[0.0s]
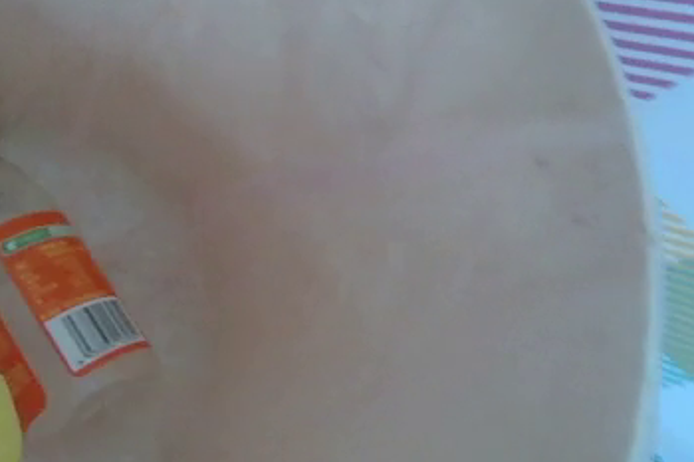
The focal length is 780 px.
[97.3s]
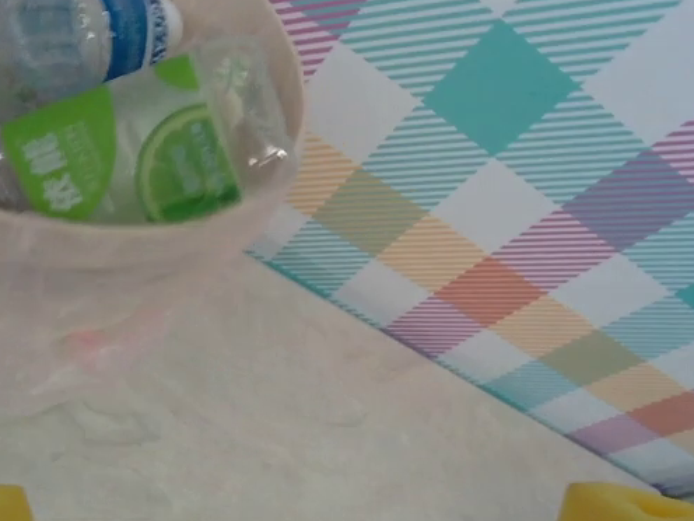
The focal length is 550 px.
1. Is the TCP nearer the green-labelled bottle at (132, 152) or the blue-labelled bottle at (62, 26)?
the green-labelled bottle
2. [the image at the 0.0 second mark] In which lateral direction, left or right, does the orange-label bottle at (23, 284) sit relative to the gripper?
left
